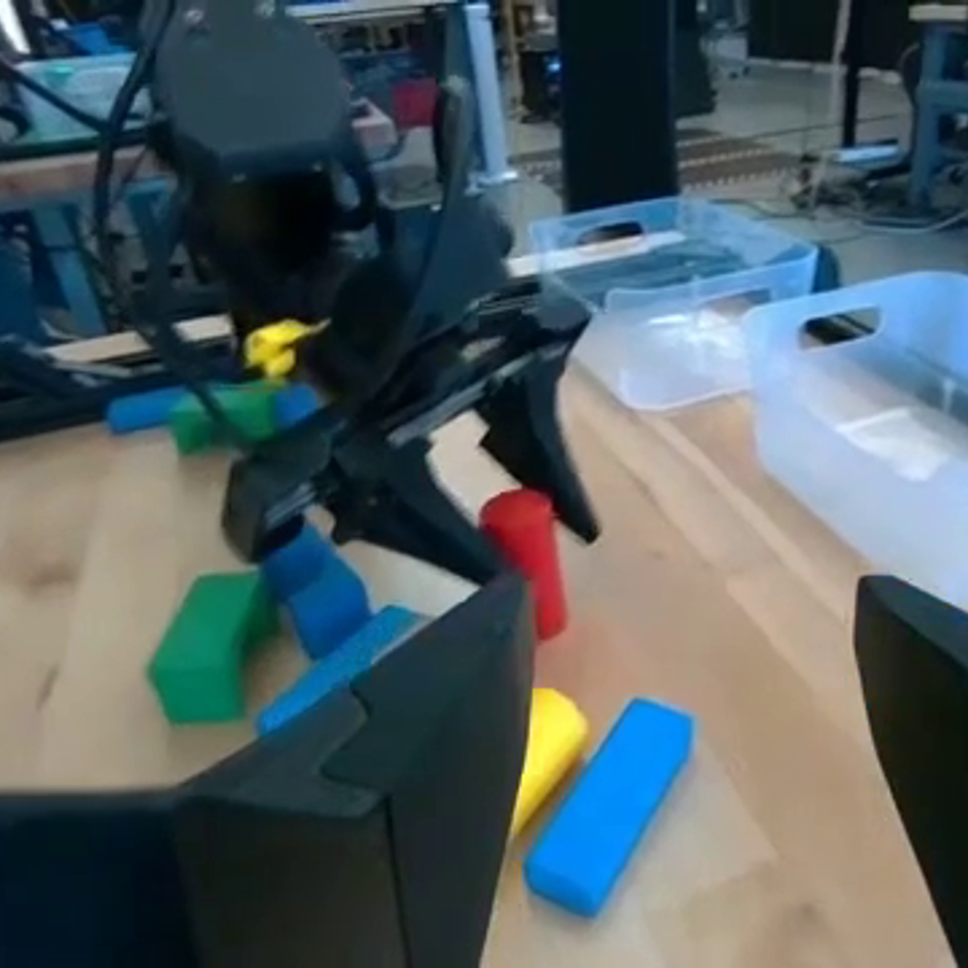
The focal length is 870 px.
Where would the green block @ <227, 619> land, bottom or top, once the image is given a quarter-turn counterclockwise?
a) top
b) bottom
Answer: b) bottom
Trimming the picture strip by strip from its bottom, does the red cylinder @ <514, 512> survive longer than the blue block @ <598, 824>?
a) yes
b) no
Answer: a) yes
Suppose the image is mirrored so that its left and right trade places. Is the green block @ <227, 619> then on the right or left side?
a) left
b) right
Answer: b) right
